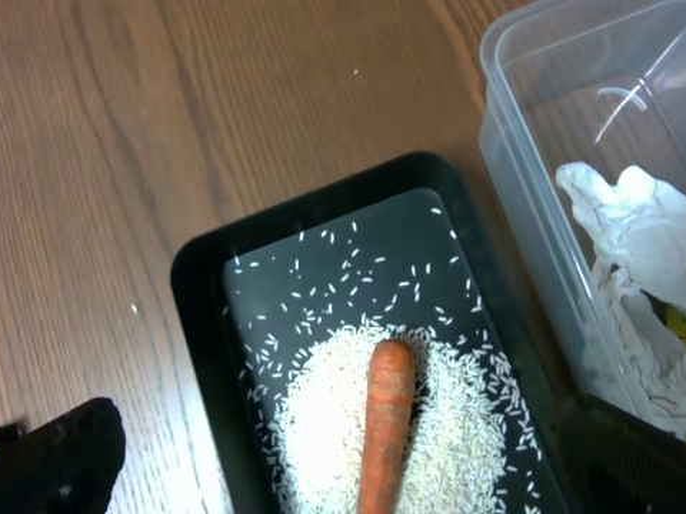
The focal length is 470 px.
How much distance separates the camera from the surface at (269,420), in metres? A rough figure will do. Its depth is about 0.30 metres.
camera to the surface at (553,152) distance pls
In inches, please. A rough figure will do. Estimated at 12 inches.
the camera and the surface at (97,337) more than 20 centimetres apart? Yep
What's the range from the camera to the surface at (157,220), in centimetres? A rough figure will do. The surface at (157,220) sits about 34 centimetres away.
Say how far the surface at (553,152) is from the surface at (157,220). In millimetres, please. Around 278 millimetres, point to point.
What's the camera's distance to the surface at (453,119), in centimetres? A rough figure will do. Around 32 centimetres.
